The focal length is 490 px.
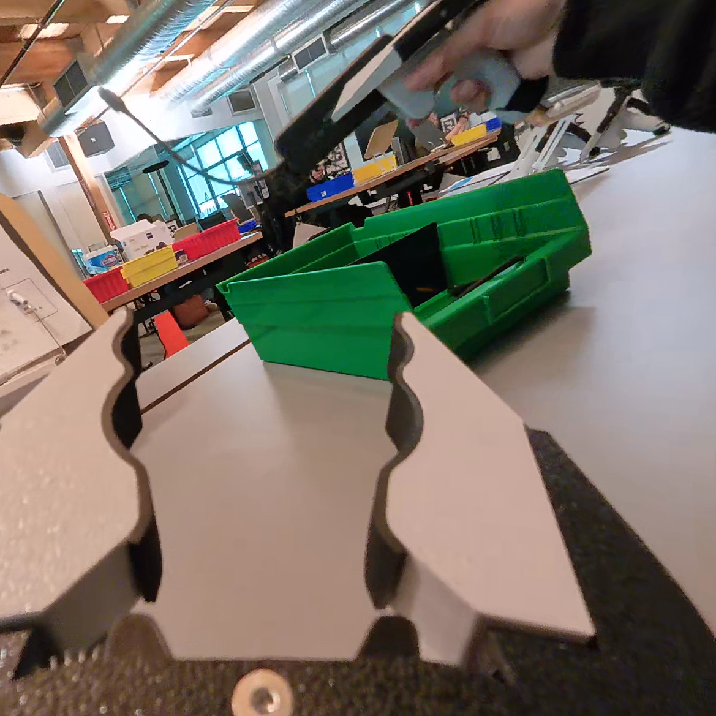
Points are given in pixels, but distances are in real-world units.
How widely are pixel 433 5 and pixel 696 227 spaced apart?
0.333m

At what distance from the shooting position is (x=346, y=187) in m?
3.595

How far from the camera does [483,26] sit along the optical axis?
37.9 centimetres

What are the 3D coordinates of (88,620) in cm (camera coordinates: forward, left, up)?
(5.9, 3.6, -3.5)

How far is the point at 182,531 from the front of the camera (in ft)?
0.962

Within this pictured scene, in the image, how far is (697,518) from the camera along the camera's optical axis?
0.213 metres

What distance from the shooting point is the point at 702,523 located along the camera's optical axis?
0.211 meters

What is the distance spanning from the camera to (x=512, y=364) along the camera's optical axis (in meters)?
0.378

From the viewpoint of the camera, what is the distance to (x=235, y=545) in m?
0.269

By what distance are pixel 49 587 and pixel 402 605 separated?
49 mm

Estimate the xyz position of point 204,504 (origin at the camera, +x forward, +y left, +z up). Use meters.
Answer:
(0.316, 0.106, -0.099)

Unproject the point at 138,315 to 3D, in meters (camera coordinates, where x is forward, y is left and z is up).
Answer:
(1.940, 0.941, 0.175)

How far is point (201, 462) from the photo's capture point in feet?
1.231

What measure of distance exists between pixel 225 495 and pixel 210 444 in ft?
0.287

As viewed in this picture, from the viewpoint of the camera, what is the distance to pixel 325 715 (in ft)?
0.160
